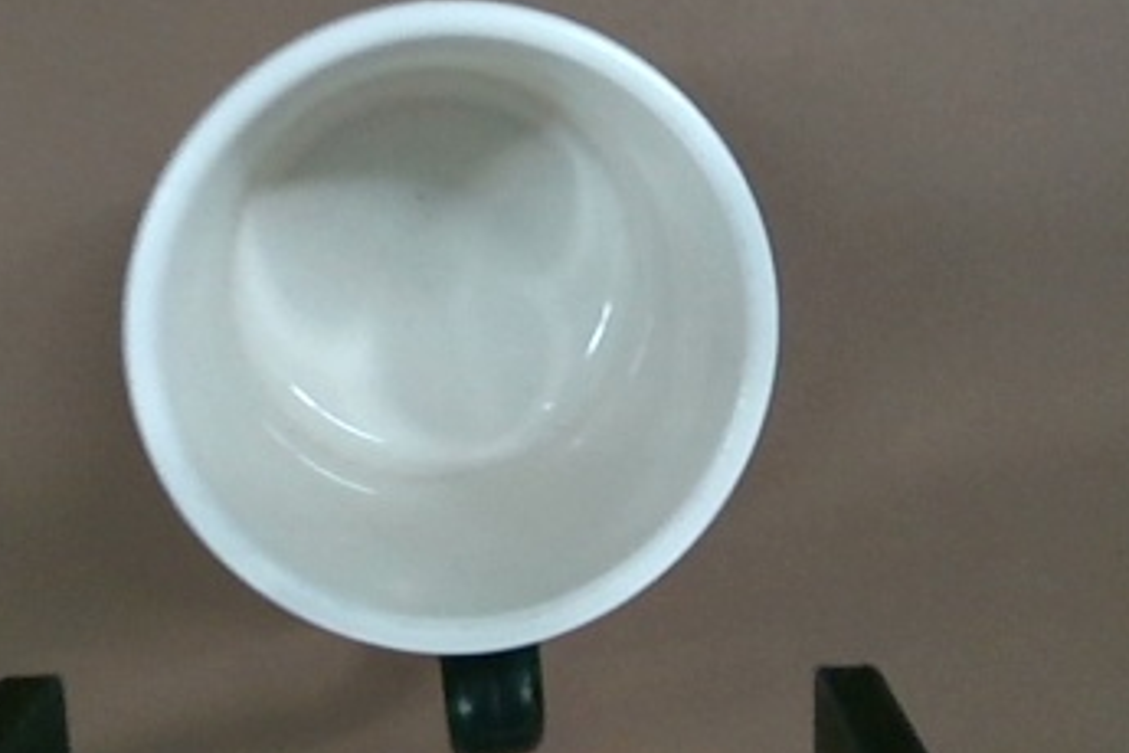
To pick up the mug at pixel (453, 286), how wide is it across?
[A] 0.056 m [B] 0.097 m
[B]
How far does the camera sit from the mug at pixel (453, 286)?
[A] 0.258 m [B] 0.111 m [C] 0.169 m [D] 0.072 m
[A]
